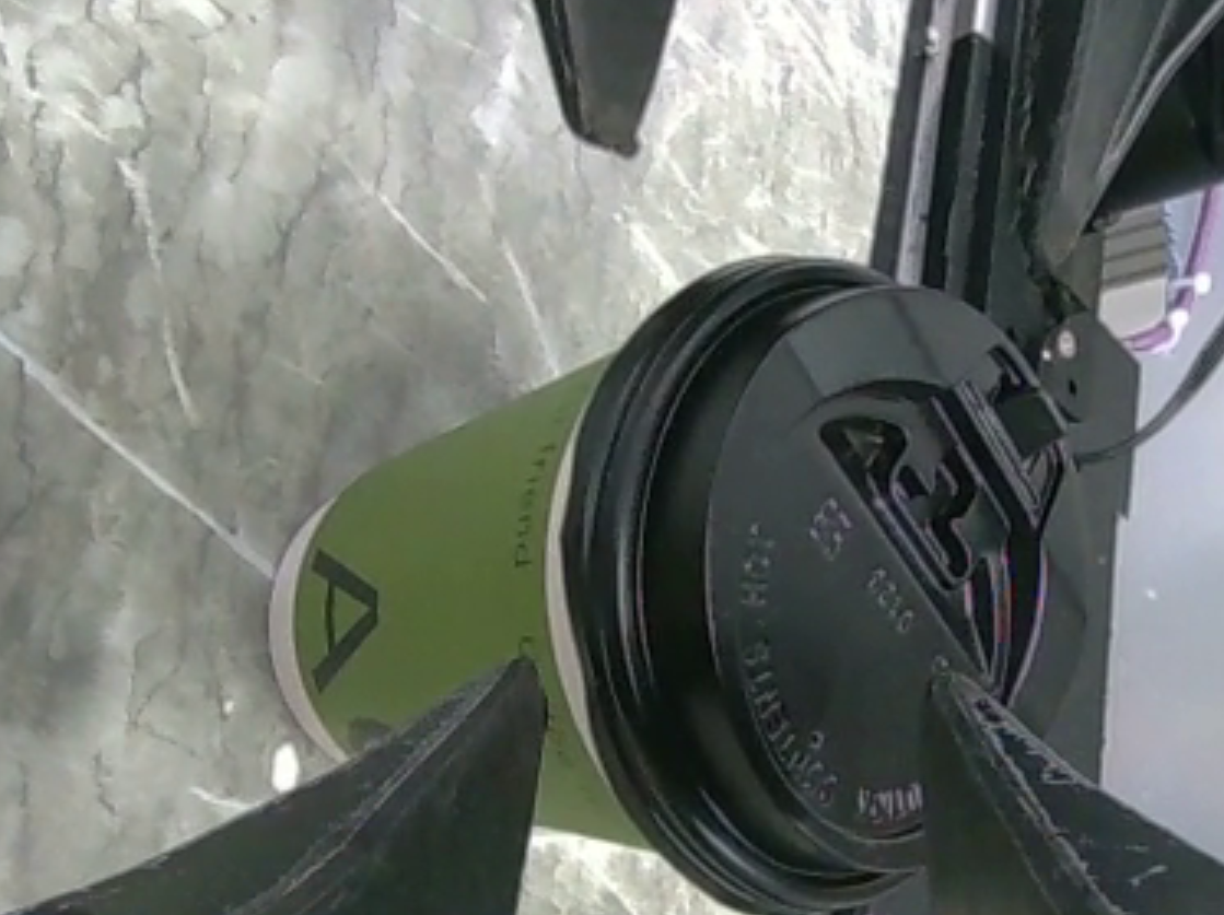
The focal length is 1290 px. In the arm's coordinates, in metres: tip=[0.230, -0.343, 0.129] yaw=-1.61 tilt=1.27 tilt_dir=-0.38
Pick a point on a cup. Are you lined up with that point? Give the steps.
Cup: pixel (799, 503)
Spot straight below the gripper: (725, 698)
Error right in the image ≈ 0.004 m
Error up in the image ≈ 0.023 m
Image right, in the arm's axes = (cos(yaw), sin(yaw)) = (cos(-1.61), sin(-1.61)) = (-0.039, -0.999)
Image up, in the arm's axes = (-sin(yaw), cos(yaw)) = (0.999, -0.039)
Move = error right × image right + error up × image up = 0.004 × (-0.039, -0.999) + 0.023 × (0.999, -0.039) = (0.023, -0.005) m
Goal = tip + move = (0.230, -0.343) + (0.023, -0.005) = (0.253, -0.348) m
Distance to move = √(0.023² + (-0.005)²) = 0.024 m
Lined up (within 0.02 m)? 0.024 ≥ 0.02, so no
